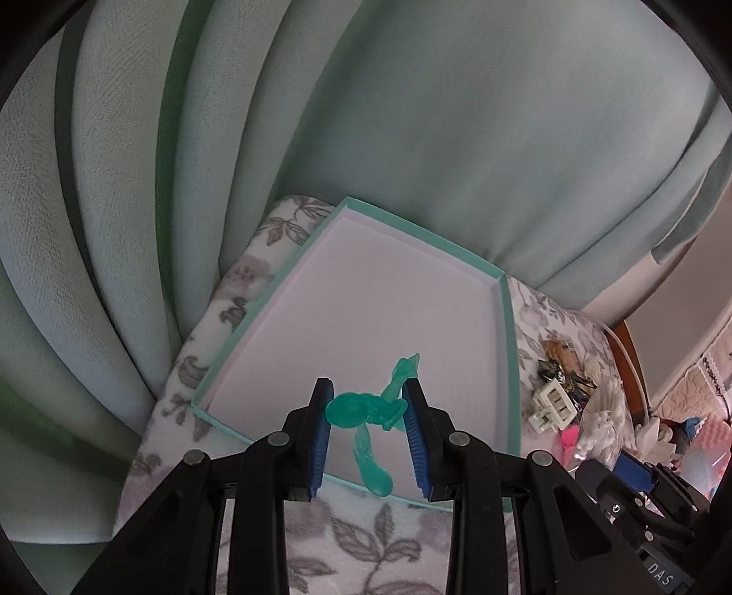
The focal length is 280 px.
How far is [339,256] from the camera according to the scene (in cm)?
29.6

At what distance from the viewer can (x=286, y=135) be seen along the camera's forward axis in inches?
7.31

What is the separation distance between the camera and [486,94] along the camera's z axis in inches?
7.91

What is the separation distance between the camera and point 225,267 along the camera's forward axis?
244mm

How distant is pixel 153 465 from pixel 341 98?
1.188 feet

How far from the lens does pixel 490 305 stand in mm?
329

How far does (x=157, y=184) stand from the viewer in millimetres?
115

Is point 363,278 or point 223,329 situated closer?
point 223,329

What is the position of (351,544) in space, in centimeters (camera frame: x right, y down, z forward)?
(-0.8, 14.7, 13.4)

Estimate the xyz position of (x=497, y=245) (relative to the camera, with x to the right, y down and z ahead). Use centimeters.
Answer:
(18.6, -9.6, 35.2)

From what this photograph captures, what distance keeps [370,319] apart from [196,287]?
0.152 m

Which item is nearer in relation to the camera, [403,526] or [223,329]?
[403,526]

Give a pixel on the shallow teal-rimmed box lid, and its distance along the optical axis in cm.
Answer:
(510,348), 26.0 cm

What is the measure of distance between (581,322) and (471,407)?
1.173 ft

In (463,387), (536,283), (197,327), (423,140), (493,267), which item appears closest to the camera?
(197,327)

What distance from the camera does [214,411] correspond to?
162mm

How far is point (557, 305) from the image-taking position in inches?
15.79

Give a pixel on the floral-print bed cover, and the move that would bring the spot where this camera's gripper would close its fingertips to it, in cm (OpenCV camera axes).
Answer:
(357, 545), offset (-0.4, 11.3, 0.4)

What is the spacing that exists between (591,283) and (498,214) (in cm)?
22.6
